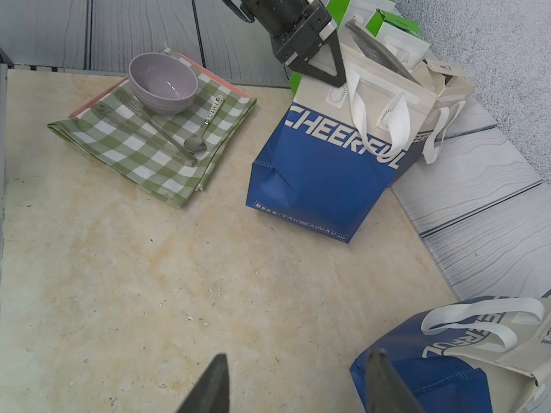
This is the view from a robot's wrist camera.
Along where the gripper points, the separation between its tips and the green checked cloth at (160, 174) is thirty-seven centimetres.
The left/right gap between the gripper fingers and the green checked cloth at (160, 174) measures twenty-three centimetres to the left.
